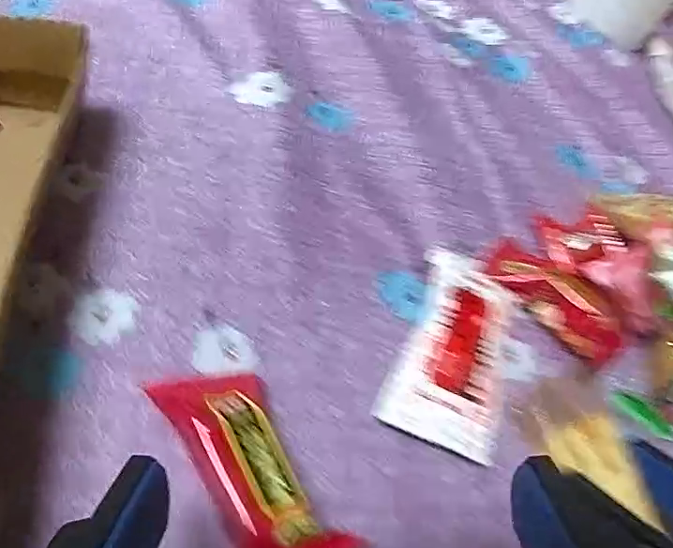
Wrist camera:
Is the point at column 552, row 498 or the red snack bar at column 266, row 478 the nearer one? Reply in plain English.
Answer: The nearer one is the point at column 552, row 498.
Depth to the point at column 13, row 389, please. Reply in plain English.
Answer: 14.5 cm, roughly.
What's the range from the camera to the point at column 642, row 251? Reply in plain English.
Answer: It's about 22.6 cm away.
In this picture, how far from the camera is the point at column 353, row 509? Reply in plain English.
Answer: 15.8 cm from the camera.
